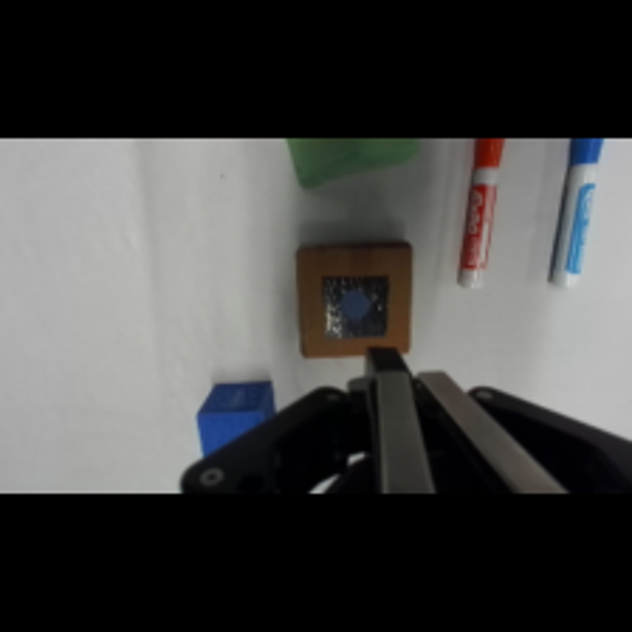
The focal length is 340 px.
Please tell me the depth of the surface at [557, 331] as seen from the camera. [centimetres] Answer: 32.0
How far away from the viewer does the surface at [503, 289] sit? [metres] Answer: 0.309
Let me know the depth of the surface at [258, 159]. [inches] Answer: 11.0
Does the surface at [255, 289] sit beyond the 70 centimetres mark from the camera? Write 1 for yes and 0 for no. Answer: 0
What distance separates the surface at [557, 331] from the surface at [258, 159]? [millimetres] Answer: 311
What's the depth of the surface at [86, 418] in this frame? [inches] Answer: 13.6
